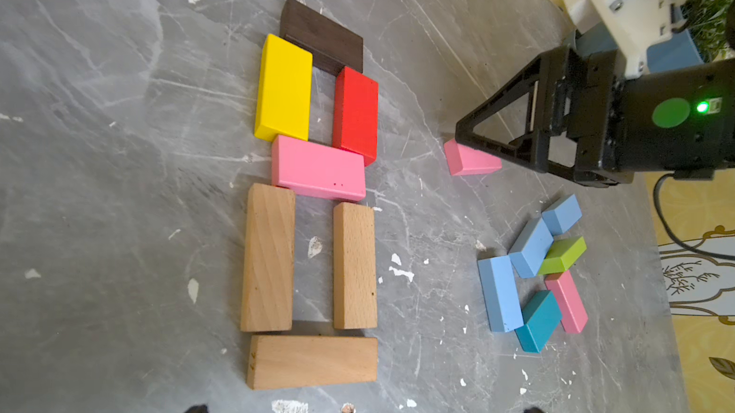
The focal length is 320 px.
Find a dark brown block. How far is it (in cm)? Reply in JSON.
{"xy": [323, 36], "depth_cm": 21.8}
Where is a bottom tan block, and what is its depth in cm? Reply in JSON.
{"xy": [313, 360], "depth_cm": 17.3}
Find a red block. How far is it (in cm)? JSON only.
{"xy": [356, 112], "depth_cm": 22.1}
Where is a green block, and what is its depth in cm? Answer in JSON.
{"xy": [563, 255], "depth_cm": 31.1}
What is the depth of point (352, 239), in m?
0.20
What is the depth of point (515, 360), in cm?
28.7
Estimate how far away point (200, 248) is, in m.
0.17
